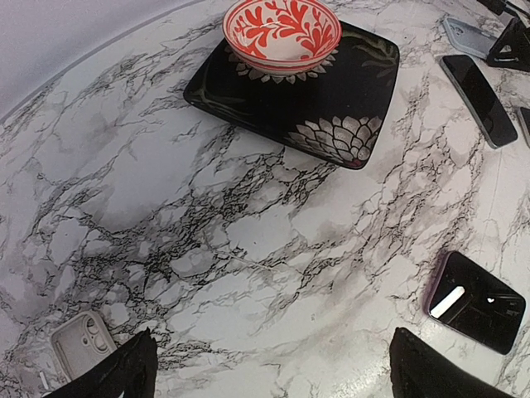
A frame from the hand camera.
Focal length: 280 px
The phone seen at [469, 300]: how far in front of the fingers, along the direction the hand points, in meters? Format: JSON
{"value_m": 0.097}
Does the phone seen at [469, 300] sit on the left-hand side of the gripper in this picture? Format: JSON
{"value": false}
